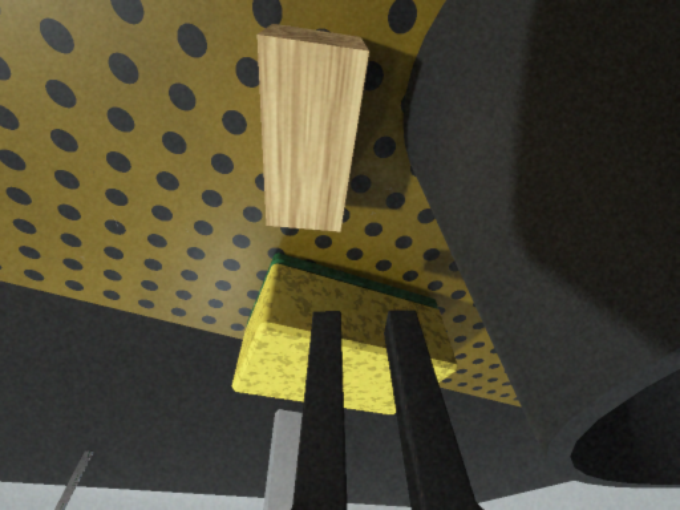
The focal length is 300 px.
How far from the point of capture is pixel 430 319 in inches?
5.83

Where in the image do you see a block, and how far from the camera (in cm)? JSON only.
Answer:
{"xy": [308, 122], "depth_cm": 7.6}

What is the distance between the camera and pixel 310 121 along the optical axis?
0.249 feet

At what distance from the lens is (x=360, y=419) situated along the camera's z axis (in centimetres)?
194.2

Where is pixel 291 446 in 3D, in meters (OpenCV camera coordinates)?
(-0.273, 1.083, 1.682)

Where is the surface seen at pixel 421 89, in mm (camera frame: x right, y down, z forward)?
(22, -44, 79)

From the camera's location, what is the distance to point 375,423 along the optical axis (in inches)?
78.67

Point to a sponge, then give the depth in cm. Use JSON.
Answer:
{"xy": [361, 334], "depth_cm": 12.3}

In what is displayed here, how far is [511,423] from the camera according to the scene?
2.074m

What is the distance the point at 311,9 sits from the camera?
0.261ft

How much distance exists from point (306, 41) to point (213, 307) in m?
0.138

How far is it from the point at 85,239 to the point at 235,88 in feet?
0.320

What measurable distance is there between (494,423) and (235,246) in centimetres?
251.7

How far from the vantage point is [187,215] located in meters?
0.122

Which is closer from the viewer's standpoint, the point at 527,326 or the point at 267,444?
the point at 527,326

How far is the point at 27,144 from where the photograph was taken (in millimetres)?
101

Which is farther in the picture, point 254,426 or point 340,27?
point 254,426

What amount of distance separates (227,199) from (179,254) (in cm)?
4.0

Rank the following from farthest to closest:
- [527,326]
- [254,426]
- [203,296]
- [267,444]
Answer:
[267,444]
[254,426]
[203,296]
[527,326]
